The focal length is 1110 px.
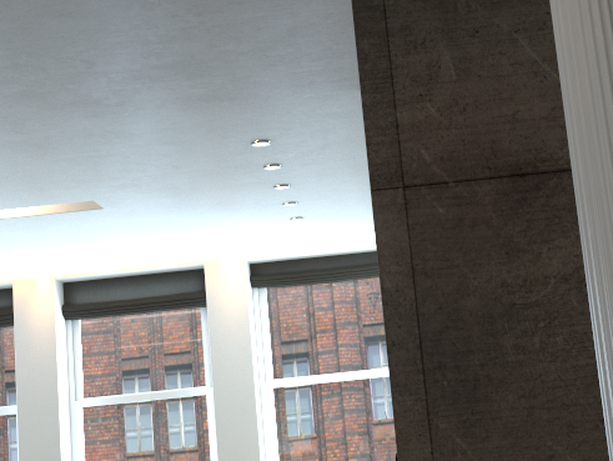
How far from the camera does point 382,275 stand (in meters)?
3.40

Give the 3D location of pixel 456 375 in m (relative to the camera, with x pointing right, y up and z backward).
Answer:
(0.45, -0.44, -3.33)

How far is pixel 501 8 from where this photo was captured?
11.5 ft

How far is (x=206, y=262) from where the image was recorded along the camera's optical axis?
1065 centimetres

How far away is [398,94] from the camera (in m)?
3.50

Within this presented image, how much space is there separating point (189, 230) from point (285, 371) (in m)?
2.40

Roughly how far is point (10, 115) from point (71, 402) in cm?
579

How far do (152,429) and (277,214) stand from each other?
3204 millimetres

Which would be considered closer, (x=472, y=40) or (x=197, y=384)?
(x=472, y=40)

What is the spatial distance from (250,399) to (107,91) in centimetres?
555

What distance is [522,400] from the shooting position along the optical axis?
3303 mm

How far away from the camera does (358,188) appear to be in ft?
26.0

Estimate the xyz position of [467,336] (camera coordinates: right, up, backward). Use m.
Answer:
(0.49, -0.32, -3.35)

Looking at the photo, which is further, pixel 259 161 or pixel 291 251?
pixel 291 251

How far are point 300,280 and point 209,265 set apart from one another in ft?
2.93

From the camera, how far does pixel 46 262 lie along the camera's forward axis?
9.84m

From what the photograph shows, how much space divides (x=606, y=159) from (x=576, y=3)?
33 cm

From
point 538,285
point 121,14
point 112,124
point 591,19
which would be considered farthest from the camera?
point 112,124

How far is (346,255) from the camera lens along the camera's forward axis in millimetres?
10842

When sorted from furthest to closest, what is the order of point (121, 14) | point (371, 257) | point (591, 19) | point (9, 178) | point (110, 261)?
point (371, 257), point (110, 261), point (9, 178), point (121, 14), point (591, 19)

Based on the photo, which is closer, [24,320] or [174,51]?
[174,51]

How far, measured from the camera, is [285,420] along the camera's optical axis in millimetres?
10665

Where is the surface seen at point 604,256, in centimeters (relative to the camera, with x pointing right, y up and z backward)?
(58, -5, -213)
